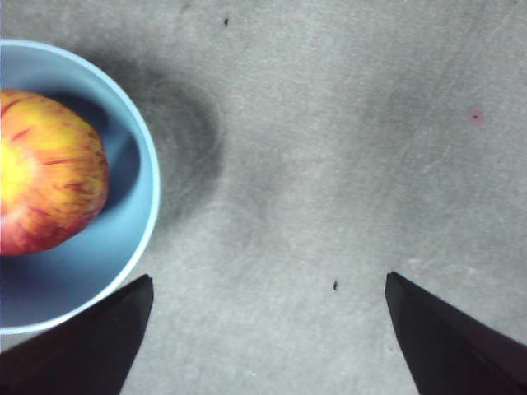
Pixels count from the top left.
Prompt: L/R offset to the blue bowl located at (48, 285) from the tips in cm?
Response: Left by 10.5 cm.

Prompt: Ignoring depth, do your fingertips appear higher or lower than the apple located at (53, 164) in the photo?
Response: Lower.

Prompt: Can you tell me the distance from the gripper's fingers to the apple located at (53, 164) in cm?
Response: 9.7 cm.

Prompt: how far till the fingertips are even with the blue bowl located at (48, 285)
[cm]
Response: 4.5 cm.

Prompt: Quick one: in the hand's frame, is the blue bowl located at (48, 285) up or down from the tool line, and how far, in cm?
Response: Down by 3.1 cm.

